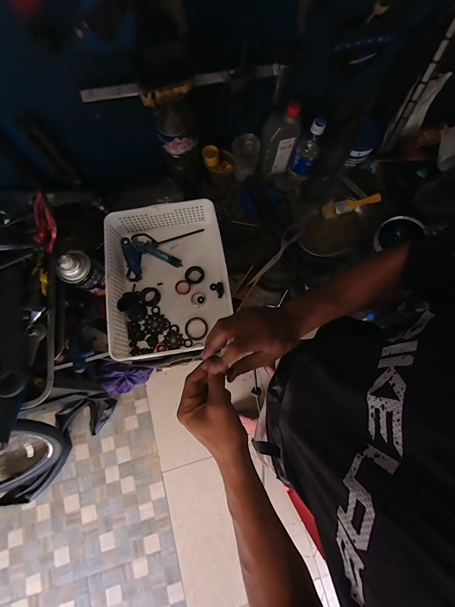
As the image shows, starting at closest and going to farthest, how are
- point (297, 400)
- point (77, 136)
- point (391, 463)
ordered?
point (391, 463) < point (297, 400) < point (77, 136)

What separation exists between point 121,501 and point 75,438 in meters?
0.382

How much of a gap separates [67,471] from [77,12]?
64.59 inches

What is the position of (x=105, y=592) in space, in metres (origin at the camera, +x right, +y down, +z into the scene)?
(-0.535, 1.268, 1.129)

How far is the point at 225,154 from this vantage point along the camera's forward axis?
2.065 ft

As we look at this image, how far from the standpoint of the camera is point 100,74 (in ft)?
1.405

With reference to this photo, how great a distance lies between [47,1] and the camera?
346 millimetres

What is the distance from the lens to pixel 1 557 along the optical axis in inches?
45.67

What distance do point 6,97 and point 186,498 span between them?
60.77 inches

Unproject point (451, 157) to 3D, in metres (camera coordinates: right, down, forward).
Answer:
(0.550, -0.358, 0.633)

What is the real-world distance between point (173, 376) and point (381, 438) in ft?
4.390

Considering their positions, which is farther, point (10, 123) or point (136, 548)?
point (136, 548)

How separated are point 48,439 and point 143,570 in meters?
0.730

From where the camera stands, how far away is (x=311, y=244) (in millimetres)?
659

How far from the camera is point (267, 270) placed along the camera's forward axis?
61.4 cm

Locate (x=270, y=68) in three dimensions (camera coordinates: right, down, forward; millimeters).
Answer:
(82, -455, 499)

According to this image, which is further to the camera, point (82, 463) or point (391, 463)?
point (82, 463)

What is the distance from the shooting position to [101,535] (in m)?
1.193

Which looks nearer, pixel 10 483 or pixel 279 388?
pixel 279 388

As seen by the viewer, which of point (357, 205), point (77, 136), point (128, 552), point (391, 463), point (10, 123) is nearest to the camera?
point (391, 463)

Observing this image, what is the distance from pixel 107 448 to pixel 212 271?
46.96 inches

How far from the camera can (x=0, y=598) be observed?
112.3 centimetres

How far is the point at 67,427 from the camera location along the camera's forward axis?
131.4cm
